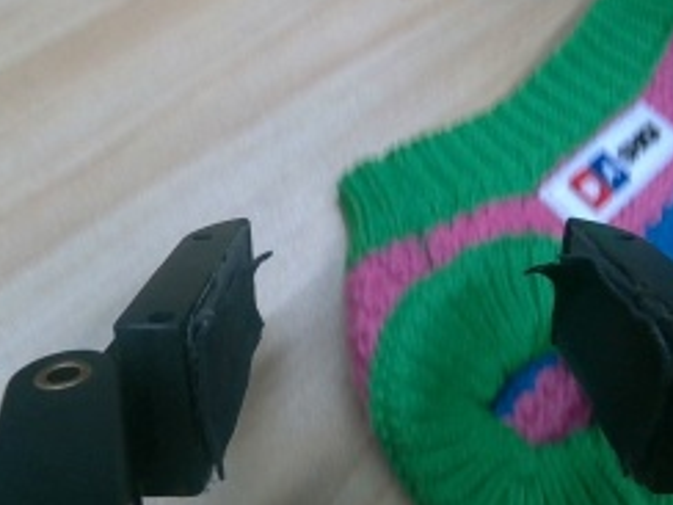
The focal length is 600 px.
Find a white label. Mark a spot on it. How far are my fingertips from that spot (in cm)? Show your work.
Where the fingertips would meet: at (418, 307), depth ≈ 11.2 cm
White label: at (610, 169), depth ≈ 12.9 cm
Forward = object depth - fingertip depth = 12.9 - 11.2 = 1.7 cm
Right of the fingertips ≈ 4.3 cm
Down from the fingertips ≈ -2.9 cm
Distance = √(forward² + right² + down²) = √(1.7² + 4.3² + (-2.9)²) = 5.5 cm
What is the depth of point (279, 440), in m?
0.107
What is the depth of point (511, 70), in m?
0.150
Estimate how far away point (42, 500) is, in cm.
5.3
